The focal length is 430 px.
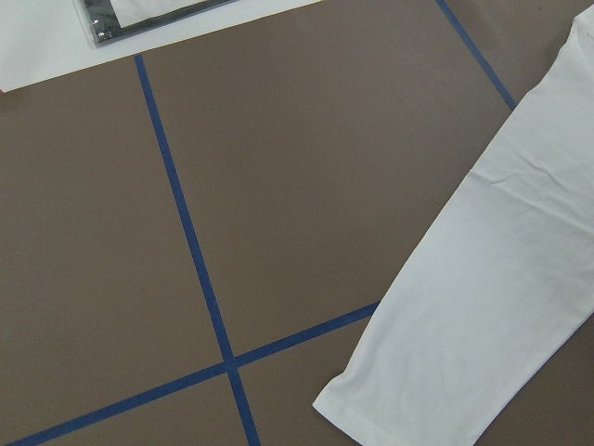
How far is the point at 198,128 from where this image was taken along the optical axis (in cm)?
50.0

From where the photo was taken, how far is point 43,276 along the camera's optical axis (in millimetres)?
436

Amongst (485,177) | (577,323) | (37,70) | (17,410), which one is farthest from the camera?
(37,70)

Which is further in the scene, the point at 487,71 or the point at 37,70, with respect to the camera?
the point at 37,70

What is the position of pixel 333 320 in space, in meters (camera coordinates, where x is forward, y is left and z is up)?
(0.418, -0.035, -0.092)

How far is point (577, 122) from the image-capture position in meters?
0.499

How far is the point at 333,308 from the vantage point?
422mm

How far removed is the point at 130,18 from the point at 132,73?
0.769ft

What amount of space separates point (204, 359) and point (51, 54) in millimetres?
560

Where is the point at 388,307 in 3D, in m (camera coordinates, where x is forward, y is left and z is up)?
(0.422, -0.089, -0.080)

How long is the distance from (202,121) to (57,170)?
0.170 meters

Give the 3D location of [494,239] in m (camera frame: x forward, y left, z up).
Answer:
(0.447, -0.204, -0.014)

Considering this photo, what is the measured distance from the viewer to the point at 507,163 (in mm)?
479

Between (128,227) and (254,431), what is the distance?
240mm

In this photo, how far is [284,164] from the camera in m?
0.482

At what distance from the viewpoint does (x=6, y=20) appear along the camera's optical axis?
698 millimetres

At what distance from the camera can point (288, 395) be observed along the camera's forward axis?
39.3 cm

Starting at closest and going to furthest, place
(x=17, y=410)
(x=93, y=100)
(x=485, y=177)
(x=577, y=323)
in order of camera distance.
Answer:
1. (x=17, y=410)
2. (x=577, y=323)
3. (x=485, y=177)
4. (x=93, y=100)

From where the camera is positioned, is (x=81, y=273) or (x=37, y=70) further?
(x=37, y=70)

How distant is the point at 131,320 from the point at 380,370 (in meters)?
0.242

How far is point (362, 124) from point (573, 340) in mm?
308

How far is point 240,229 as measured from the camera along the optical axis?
453 millimetres
